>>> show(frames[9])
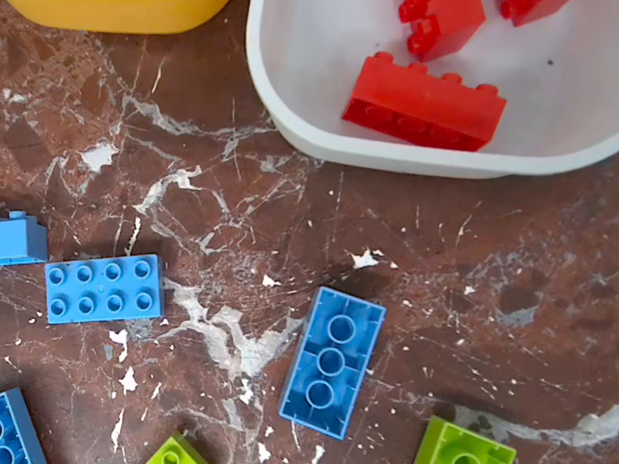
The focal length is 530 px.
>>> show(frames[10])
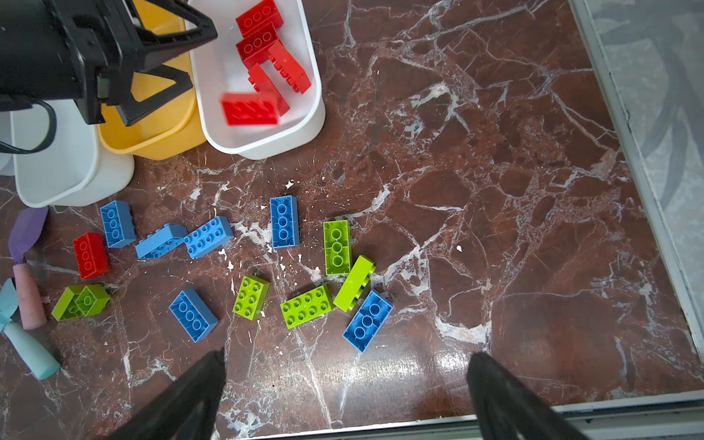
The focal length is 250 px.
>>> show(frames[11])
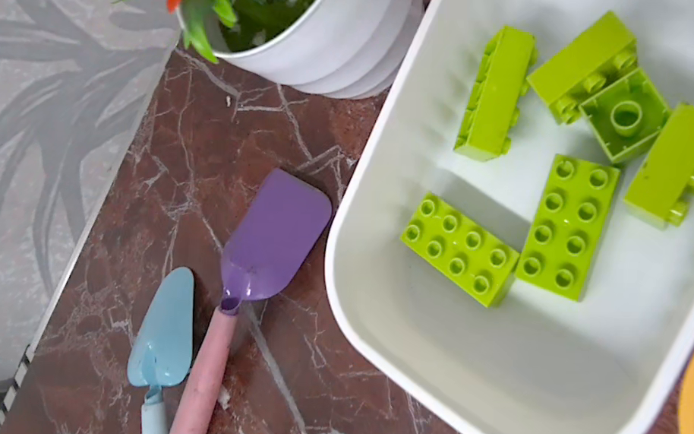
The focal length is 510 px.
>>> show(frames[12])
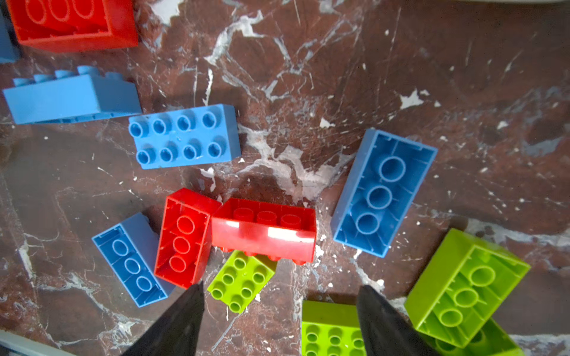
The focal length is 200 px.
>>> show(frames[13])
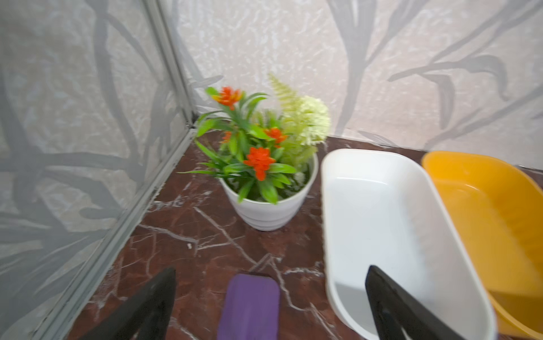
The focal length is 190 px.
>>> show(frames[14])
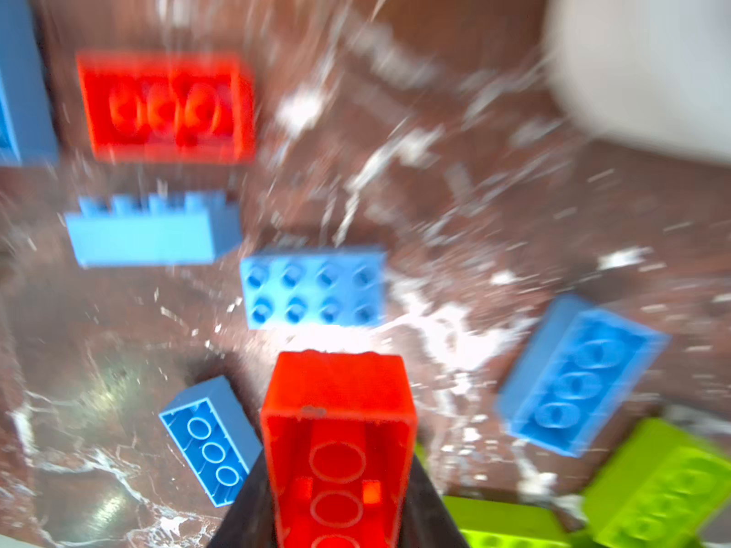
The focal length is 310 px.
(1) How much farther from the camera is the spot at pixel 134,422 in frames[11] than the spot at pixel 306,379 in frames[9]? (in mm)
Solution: 150
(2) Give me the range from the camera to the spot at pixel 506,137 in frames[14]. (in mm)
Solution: 140
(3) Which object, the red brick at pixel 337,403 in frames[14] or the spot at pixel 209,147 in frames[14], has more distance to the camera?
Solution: spot at pixel 209,147 in frames[14]
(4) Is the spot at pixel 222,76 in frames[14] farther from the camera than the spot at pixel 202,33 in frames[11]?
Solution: no
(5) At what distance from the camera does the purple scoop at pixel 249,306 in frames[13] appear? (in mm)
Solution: 234
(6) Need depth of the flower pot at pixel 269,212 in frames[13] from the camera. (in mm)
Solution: 225
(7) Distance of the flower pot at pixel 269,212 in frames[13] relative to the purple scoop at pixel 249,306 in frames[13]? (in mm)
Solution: 113
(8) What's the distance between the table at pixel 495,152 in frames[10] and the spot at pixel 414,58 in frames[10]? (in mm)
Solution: 162
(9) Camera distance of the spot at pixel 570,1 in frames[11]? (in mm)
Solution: 287
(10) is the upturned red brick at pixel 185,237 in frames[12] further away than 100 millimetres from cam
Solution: yes
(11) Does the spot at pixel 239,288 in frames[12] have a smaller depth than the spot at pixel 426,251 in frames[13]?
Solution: yes
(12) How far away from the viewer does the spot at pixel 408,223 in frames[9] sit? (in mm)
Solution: 310
